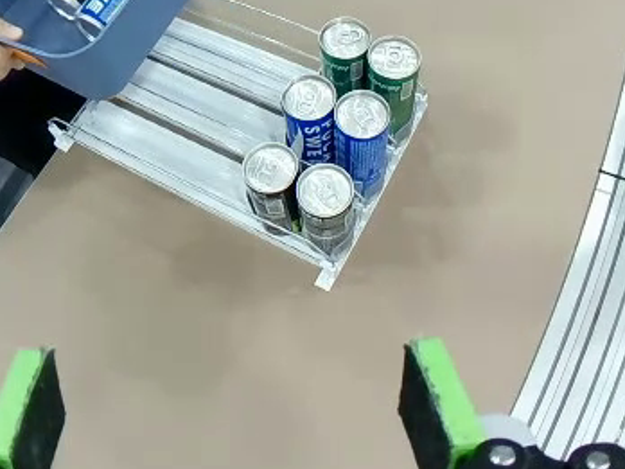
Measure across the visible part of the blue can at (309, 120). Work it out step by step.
Real span ≈ 4.3 cm
Edges: (286, 120), (333, 120)
Apparent span = 333 − 286 = 47 px
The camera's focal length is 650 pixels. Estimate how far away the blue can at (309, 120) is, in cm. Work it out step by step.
Depth = focal length × real span ÷ apparent span = 650 × 4.3 ÷ 47 = 59.5 cm
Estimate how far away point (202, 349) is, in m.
0.641
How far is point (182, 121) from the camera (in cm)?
76.8
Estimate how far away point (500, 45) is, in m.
0.758
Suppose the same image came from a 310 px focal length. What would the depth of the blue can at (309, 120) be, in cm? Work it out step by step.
Depth = focal length × real span ÷ apparent span = 310 × 4.3 ÷ 47 = 28.4 cm
